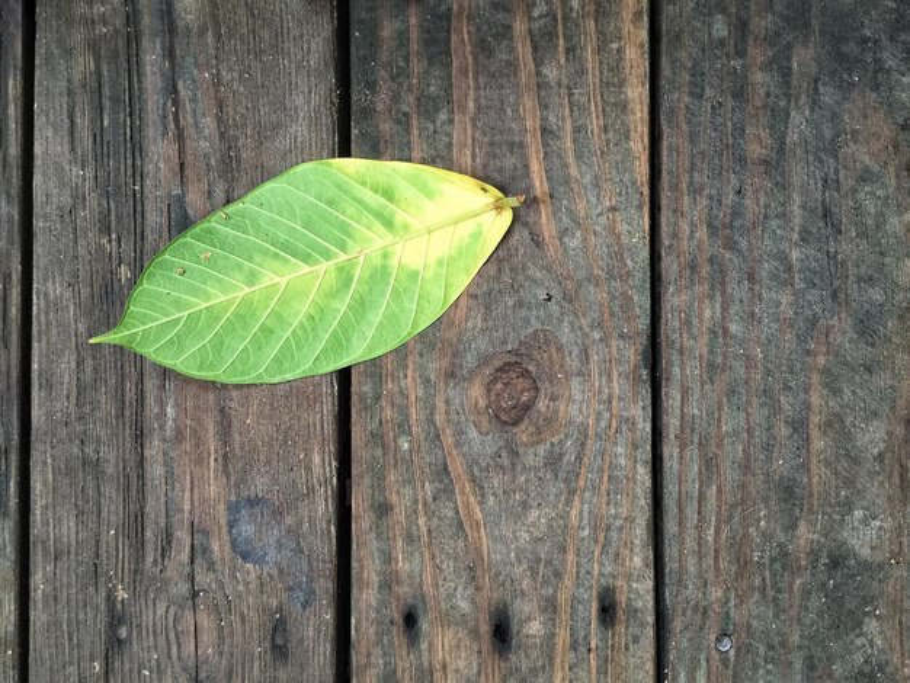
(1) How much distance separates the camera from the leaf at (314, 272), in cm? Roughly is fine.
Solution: The camera is 65 cm from the leaf at (314, 272).
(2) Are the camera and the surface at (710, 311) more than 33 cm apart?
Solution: yes
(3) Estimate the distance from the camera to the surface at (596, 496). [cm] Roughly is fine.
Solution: About 67 cm from the camera.
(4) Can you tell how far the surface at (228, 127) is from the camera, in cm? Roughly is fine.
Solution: It's 68 cm away.
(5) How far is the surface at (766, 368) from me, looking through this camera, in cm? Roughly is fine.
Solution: Close to 66 cm.
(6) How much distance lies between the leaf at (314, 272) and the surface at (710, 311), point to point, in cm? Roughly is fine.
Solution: approx 18 cm
